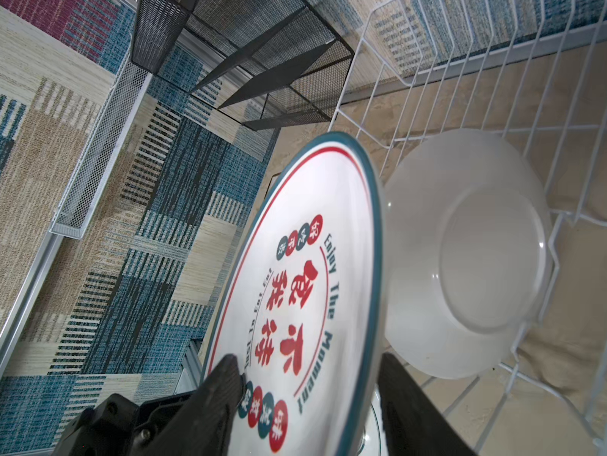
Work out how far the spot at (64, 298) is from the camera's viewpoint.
Around 62 centimetres.

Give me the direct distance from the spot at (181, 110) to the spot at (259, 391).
It's about 74 centimetres.

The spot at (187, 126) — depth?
It's 70 centimetres away.

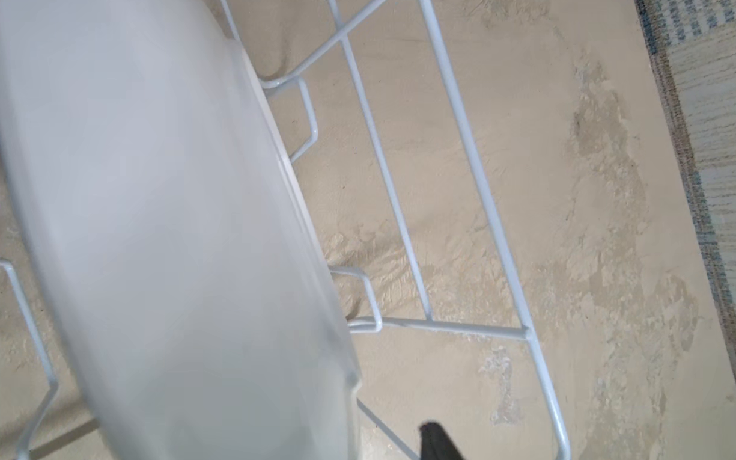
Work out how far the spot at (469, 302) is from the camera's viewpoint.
Around 31 centimetres.

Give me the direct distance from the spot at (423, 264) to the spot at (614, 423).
It's about 25 centimetres.

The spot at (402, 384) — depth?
It's 28 centimetres away.

